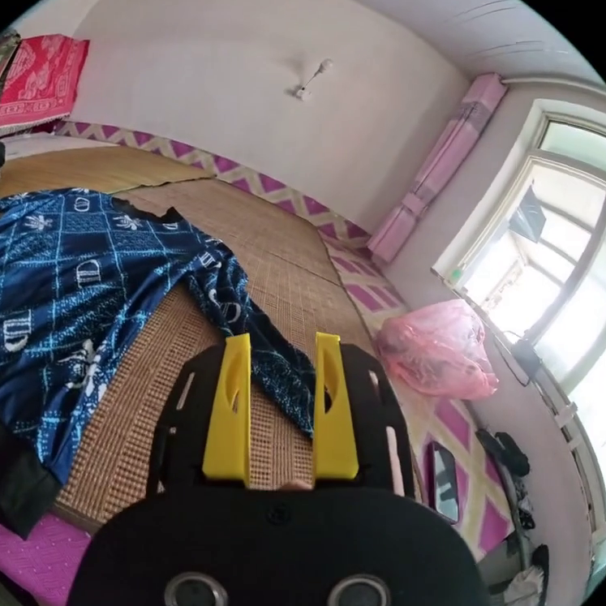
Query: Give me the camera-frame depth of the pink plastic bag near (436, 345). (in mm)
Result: 633 mm.
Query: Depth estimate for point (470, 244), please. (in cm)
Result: 133.5 cm.
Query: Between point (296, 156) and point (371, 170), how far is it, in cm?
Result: 66.9 cm.
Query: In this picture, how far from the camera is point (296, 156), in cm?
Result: 179.8 cm.
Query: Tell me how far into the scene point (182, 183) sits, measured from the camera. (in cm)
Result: 113.4 cm.
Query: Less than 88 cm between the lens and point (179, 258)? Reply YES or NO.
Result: YES.
